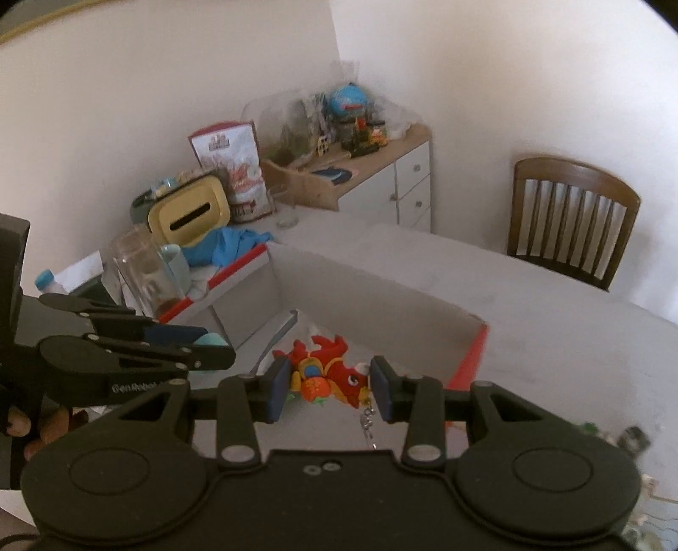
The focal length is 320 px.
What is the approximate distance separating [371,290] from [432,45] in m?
0.966

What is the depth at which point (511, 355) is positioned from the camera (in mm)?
317

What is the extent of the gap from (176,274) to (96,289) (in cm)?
17.0

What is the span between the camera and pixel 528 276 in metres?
0.407

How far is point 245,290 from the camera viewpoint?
1.224 ft

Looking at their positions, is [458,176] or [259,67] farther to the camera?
[458,176]

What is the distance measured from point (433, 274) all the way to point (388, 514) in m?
0.432

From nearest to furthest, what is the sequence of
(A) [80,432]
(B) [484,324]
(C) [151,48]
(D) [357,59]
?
(A) [80,432] < (B) [484,324] < (C) [151,48] < (D) [357,59]

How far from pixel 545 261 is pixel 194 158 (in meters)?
1.116

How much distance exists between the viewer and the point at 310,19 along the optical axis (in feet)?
2.594

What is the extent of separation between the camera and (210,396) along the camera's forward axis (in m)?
0.085

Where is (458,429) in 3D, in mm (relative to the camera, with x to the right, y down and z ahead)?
(121, 135, 266)

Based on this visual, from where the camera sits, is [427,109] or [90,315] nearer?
[90,315]

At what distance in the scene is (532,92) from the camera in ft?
2.222

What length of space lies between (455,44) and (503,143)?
36.9cm

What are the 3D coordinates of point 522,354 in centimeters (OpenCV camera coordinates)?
(22.0, 7.6, 31.4)

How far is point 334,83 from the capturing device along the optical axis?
985 millimetres

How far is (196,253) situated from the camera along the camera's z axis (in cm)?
54.9

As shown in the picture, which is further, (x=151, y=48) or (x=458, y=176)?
(x=458, y=176)

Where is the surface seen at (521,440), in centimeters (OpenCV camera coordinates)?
(4.2, 3.3, 5.5)

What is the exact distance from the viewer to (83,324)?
0.526ft

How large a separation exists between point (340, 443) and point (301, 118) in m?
0.874

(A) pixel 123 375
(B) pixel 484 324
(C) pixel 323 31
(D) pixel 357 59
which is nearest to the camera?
(A) pixel 123 375
